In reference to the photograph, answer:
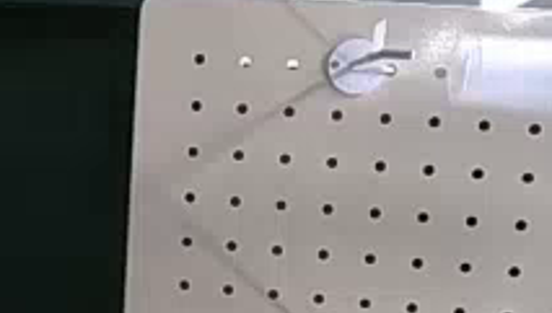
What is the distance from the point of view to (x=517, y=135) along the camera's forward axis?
1.185ft

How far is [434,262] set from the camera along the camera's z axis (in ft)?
1.188

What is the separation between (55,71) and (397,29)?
22.1cm

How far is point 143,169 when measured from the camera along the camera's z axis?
356mm

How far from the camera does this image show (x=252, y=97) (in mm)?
355

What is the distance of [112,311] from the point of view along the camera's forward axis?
37.6cm

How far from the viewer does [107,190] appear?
372mm

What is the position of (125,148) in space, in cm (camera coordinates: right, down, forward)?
(-10.2, -0.5, 37.2)

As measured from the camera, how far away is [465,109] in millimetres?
359

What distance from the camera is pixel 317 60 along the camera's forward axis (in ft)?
1.166

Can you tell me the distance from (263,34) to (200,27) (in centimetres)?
3.9

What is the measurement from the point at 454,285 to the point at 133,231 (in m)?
0.207

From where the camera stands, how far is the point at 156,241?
0.358 meters

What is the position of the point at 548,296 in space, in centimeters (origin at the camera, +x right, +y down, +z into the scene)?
(16.7, 8.8, 36.5)

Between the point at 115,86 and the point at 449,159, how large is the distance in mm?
218

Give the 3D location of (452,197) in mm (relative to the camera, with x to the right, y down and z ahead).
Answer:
(107, 27, 361)

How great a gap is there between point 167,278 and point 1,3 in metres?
0.215
